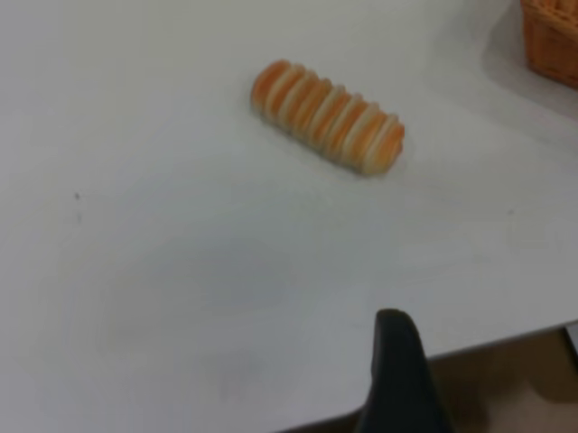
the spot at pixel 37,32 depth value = 20.9 inches.
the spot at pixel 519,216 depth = 18.0 inches.
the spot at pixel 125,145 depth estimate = 18.6 inches.
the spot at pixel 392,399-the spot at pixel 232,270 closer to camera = The spot at pixel 392,399.
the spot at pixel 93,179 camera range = 17.8 inches.
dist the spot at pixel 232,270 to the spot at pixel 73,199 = 5.6 inches.
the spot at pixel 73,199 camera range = 17.4 inches.
